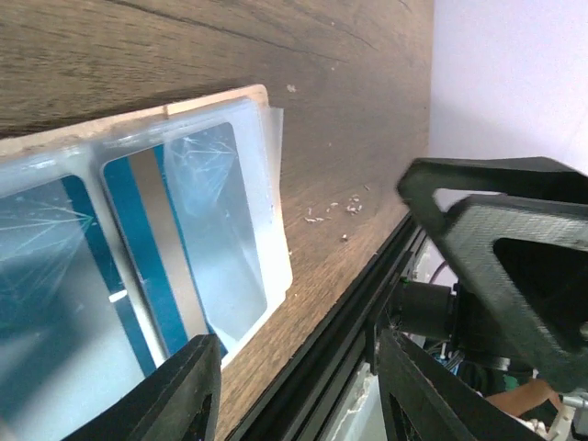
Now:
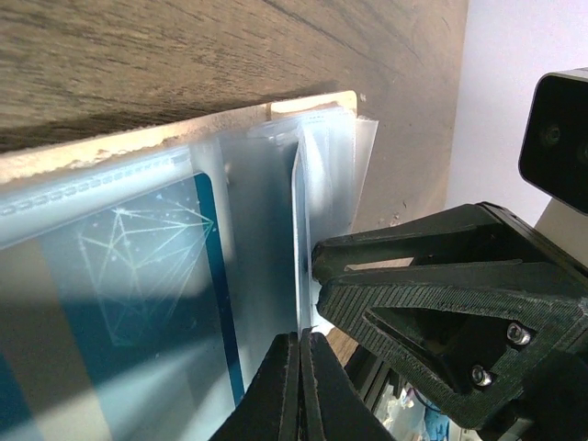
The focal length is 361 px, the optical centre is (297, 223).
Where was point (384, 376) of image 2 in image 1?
[357, 354]
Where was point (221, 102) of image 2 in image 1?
[103, 109]
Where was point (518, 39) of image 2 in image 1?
[488, 14]
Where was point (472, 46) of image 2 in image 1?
[443, 23]
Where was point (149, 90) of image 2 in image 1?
[12, 105]
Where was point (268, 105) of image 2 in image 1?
[162, 106]
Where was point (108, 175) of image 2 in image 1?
out of view
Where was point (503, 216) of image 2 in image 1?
moved
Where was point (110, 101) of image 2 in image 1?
out of view
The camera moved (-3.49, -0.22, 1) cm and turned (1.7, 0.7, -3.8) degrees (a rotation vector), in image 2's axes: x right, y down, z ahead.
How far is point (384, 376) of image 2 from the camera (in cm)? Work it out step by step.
Same point in image 1: (357, 354)
Lens distortion: small
With the camera's turn undone = (357, 354) rotated by (-1.7, -0.7, 3.8) degrees = (344, 370)
Disparity in x = 344 - 384 = -40 px
Pixels from centre = 344 - 297 = 47 px
Depth = (focal length * move right - pixels from centre * move ahead) / disparity = (361 * (-3.49) - 47 * 1) / (-40) = (-1259.89 - 47) / (-40) = -1306.89 / (-40) = 32.7 cm
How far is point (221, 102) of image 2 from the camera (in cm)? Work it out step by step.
Same point in image 1: (103, 109)
Lens distortion: small
With the camera's turn undone = (103, 109) rotated by (-1.7, -0.7, 3.8) degrees = (107, 107)
Disparity in x = 107 - 221 = -114 px
Pixels from centre = 107 - 297 = -190 px
Depth = (focal length * move right - pixels from centre * move ahead) / disparity = (361 * (-3.49) - (-190) * 1) / (-114) = (-1259.89 - (-190)) / (-114) = -1069.89 / (-114) = 9.4 cm
